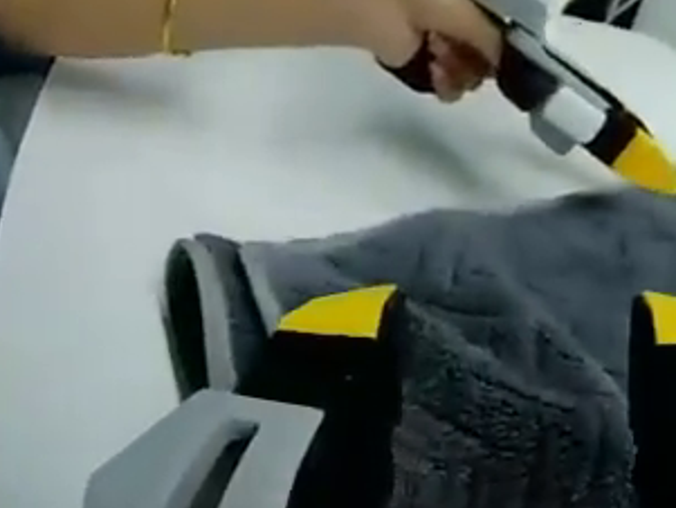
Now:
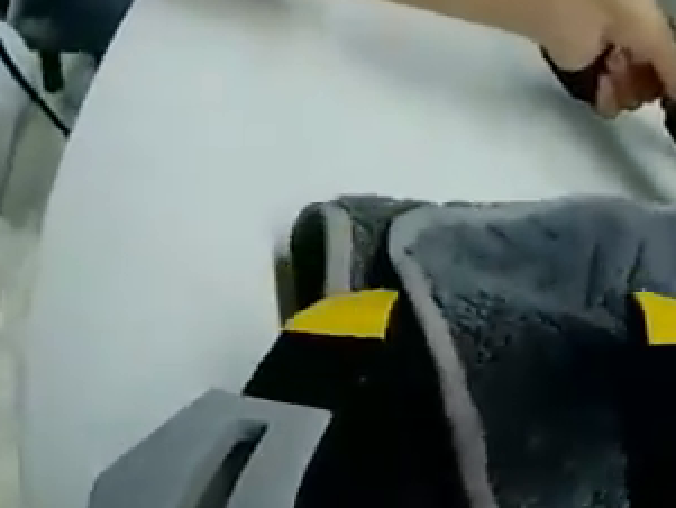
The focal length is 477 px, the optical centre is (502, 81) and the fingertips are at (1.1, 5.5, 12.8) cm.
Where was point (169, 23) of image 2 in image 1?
[63, 131]
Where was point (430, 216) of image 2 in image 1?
[274, 252]
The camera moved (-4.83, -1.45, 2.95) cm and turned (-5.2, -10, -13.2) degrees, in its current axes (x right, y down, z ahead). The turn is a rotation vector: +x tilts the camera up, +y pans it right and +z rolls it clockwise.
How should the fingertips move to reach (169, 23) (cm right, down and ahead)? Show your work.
In image 1: (63, 131)
Lens distortion: too large to triangulate
Depth by eye ~ 17.8 cm
Right of the camera ~ -15.3 cm
Down from the camera ~ -2.7 cm
Offset = (right, down, depth) - fingertips = (-15.3, -2.7, 17.8) - (1.1, 5.5, 12.8) = (-16.4, -8.2, 5.0) cm
Would closing now pinch that exact spot? no
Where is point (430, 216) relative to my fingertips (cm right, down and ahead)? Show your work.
In image 1: (274, 252)
Lens distortion: too large to triangulate
Depth by eye ~ 14.1 cm
Right of the camera ~ -2.2 cm
Down from the camera ~ 4.2 cm
Offset = (right, down, depth) - fingertips = (-2.2, 4.2, 14.1) - (1.1, 5.5, 12.8) = (-3.3, -1.3, 1.3) cm
Would closing now pinch that exact spot? maybe
